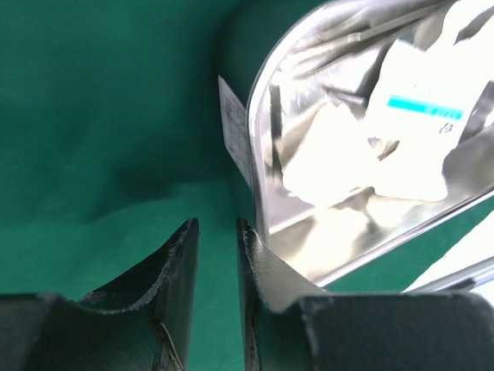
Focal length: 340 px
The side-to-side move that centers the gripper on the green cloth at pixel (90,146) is 1.9 inches left.
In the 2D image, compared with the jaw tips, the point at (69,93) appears higher.
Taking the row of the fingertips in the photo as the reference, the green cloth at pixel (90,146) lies above it.
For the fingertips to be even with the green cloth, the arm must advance 0.4 inches.
